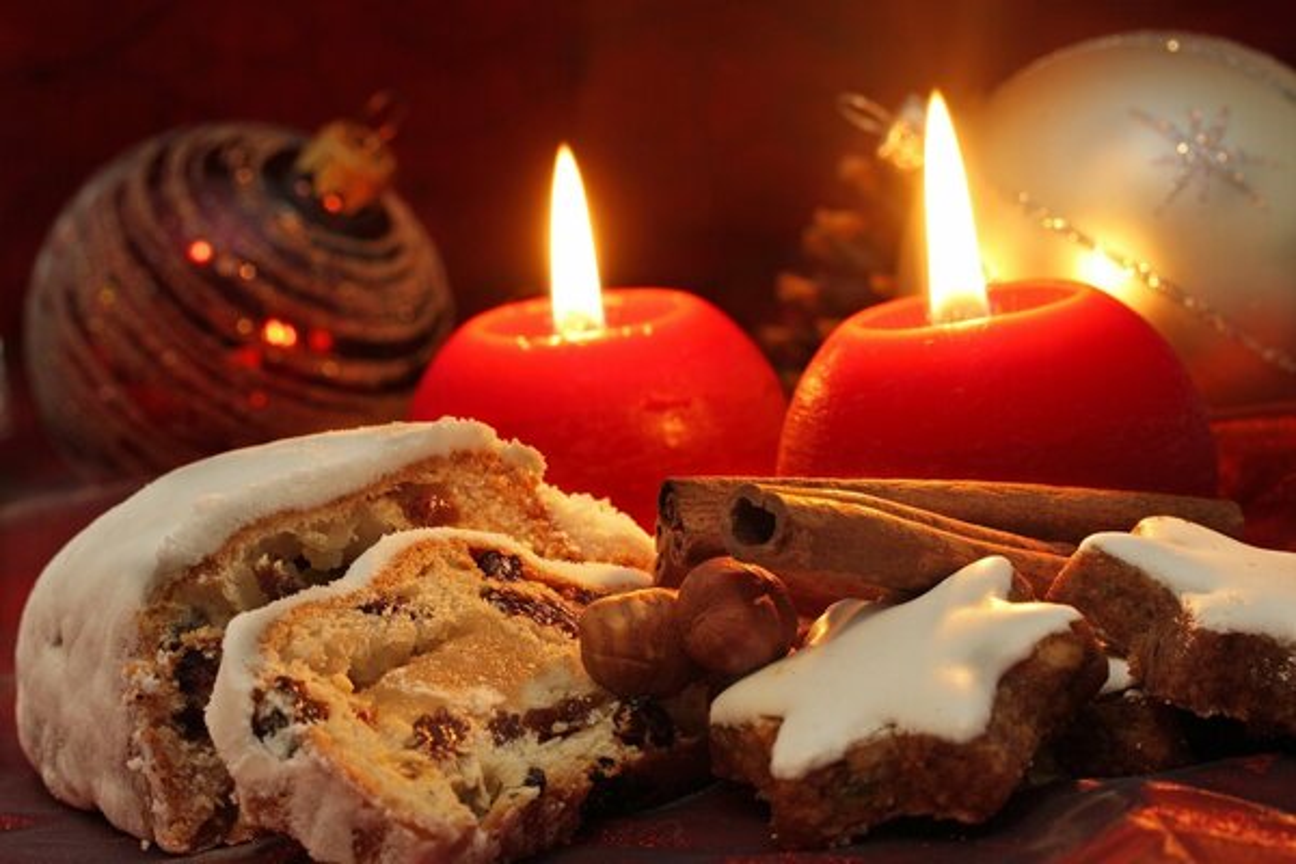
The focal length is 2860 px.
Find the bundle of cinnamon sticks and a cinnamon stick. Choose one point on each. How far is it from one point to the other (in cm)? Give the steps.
Bundle of cinnamon sticks: at (895, 530), depth ~ 38.8 cm
Cinnamon stick: at (1003, 504), depth ~ 41.2 cm
Gap across the image ~ 1.8 cm
Depth gap = 41.2 - 38.8 = 2.4 cm
Straight-line distance = sqrt(gap across the image**2 + depth gap**2) = sqrt(1.8**2 + 2.4**2) = 3.0 cm
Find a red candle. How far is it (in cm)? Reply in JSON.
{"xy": [999, 381], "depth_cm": 42.3}
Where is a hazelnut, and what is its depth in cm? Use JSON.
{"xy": [735, 616], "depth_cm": 37.7}
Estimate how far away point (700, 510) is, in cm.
39.6
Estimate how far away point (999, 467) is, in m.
0.426
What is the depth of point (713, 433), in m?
0.468
